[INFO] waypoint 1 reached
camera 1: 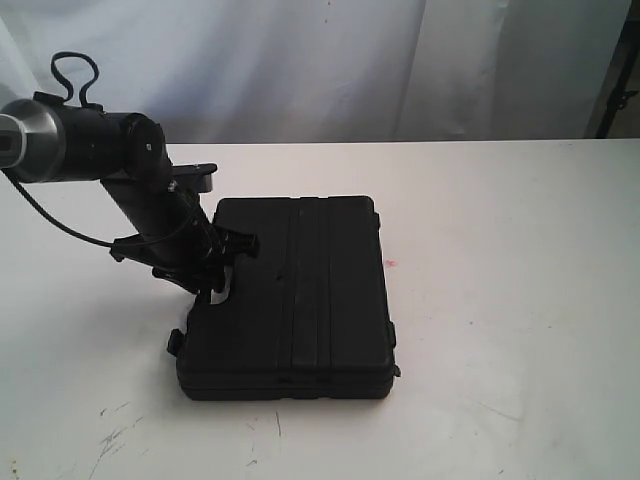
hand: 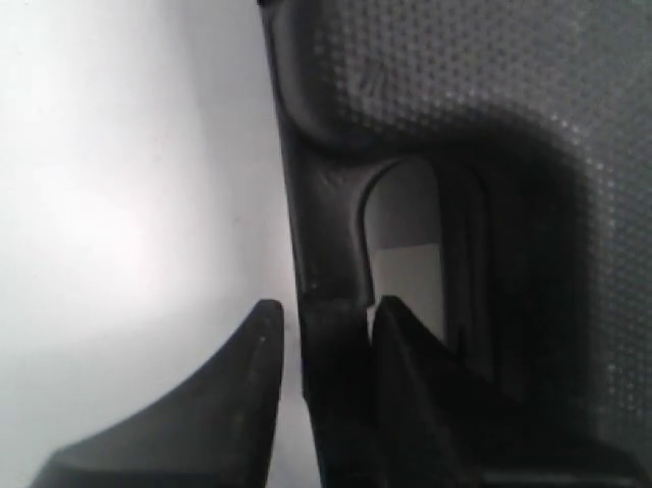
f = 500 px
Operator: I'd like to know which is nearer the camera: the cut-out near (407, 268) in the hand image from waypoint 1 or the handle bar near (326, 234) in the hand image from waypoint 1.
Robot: The handle bar.
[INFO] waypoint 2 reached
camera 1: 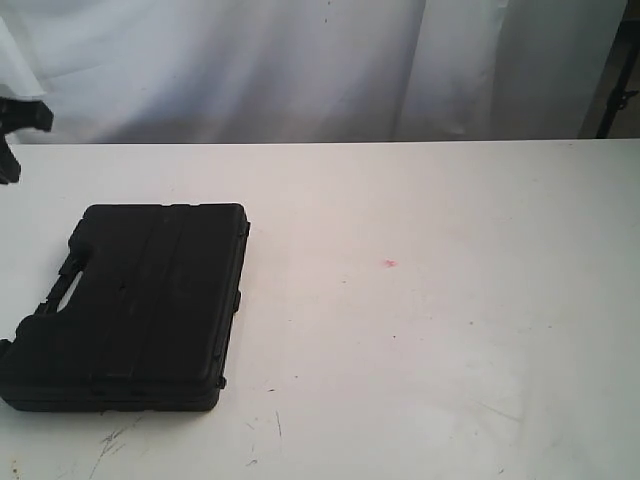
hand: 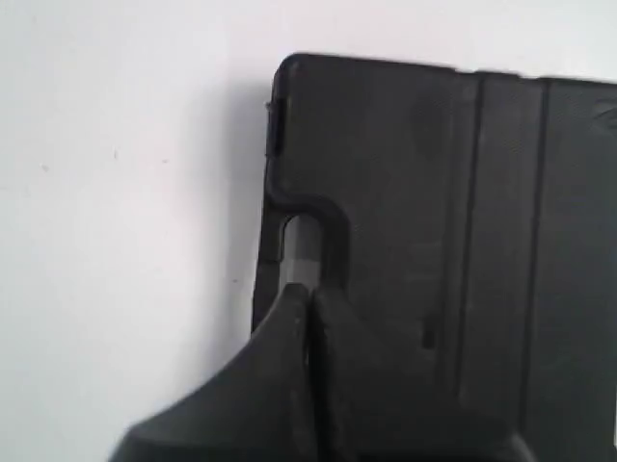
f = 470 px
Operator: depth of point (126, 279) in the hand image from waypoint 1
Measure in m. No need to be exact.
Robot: 0.14 metres.
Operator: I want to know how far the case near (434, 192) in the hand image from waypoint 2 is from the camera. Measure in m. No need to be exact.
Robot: 0.27 metres.
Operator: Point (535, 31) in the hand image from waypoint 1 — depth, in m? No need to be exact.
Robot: 0.08 metres.
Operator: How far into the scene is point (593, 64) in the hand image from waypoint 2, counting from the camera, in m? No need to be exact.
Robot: 0.33 metres.
